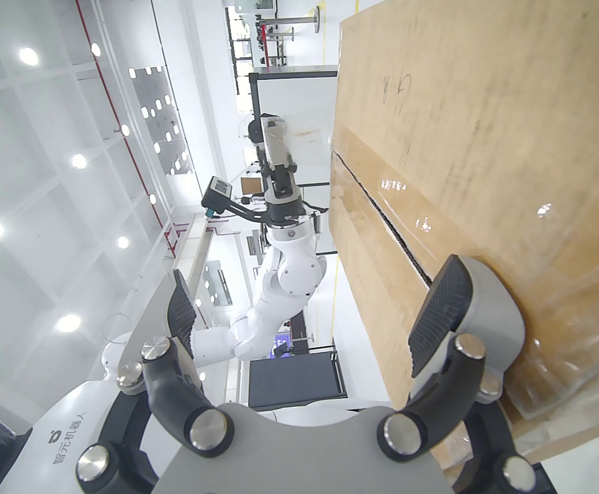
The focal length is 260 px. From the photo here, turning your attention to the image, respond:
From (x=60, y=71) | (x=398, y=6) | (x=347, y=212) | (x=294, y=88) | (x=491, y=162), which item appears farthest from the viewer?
(x=60, y=71)

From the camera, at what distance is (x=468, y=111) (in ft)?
0.371

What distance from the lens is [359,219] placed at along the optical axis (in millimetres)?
254

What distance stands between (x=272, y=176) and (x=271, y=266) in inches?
6.54

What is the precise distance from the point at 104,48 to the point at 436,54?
6.660 m

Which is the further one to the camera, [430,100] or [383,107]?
[383,107]

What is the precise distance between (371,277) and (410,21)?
188mm

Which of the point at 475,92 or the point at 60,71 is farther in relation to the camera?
the point at 60,71

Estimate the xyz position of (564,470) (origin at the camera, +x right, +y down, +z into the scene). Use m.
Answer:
(0.237, 0.201, 0.204)

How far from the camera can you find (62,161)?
149.60 inches

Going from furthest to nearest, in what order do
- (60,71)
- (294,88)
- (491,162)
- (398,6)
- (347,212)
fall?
1. (60,71)
2. (294,88)
3. (347,212)
4. (398,6)
5. (491,162)

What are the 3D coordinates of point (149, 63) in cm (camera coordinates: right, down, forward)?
(-300.6, -363.2, 491.0)

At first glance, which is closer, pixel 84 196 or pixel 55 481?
pixel 55 481

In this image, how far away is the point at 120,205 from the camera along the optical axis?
4.954 m

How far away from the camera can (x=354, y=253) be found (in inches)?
10.82

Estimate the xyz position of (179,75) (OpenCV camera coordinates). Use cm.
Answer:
(-245.3, -344.4, 505.8)

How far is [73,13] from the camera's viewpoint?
3788 mm

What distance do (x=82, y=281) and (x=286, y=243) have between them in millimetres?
5002

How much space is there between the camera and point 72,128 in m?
3.980

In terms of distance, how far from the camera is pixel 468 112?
11.3 centimetres

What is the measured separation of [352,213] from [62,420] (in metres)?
0.521

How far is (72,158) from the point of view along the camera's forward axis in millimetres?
3978

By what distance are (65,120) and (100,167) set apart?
0.904m
